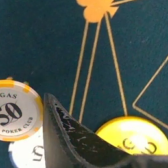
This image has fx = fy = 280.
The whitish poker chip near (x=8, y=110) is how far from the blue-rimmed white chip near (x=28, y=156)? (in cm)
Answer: 6.3 cm
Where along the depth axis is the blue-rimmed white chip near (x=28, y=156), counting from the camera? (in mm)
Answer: 192 mm
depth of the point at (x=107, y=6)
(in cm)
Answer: 17.2 cm
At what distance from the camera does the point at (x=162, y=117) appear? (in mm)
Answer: 193 mm
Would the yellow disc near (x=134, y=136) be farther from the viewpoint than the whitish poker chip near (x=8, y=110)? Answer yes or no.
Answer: yes
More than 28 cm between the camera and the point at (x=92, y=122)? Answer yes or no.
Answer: no
